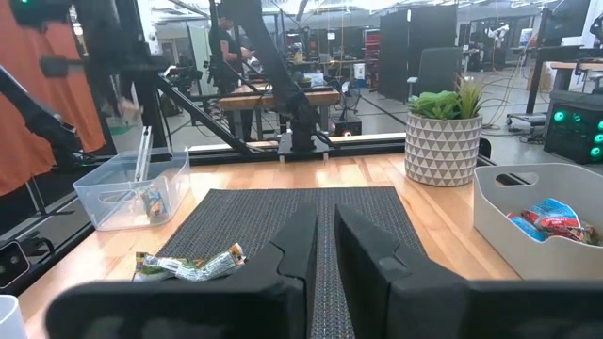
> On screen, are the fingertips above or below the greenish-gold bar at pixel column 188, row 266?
above
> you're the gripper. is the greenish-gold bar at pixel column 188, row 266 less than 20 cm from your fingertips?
no
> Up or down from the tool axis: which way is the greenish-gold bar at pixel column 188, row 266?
down
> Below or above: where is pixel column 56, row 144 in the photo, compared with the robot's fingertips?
above
